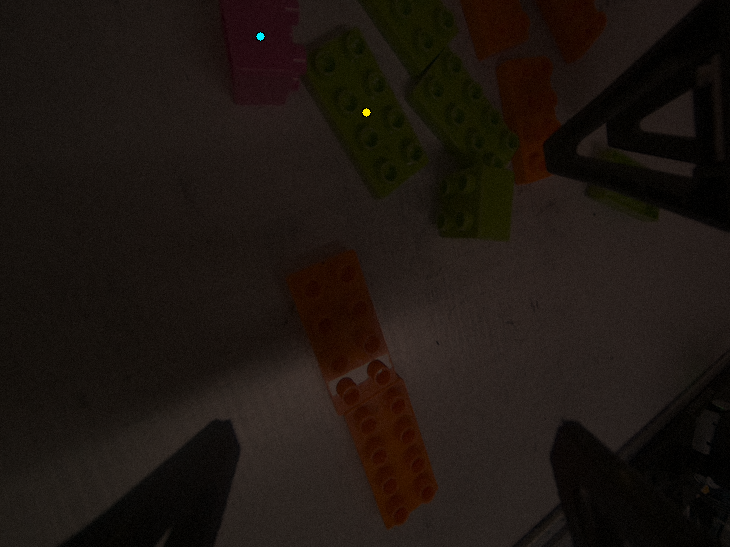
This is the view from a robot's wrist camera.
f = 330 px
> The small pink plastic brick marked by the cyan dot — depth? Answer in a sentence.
The depth of the small pink plastic brick marked by the cyan dot is 10.6 cm.
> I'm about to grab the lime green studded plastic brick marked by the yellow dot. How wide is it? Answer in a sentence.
In reality, the lime green studded plastic brick marked by the yellow dot is 3.3 cm wide.
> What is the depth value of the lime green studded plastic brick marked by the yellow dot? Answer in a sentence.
In this image, the depth of the lime green studded plastic brick marked by the yellow dot is roughly 14.4 cm.
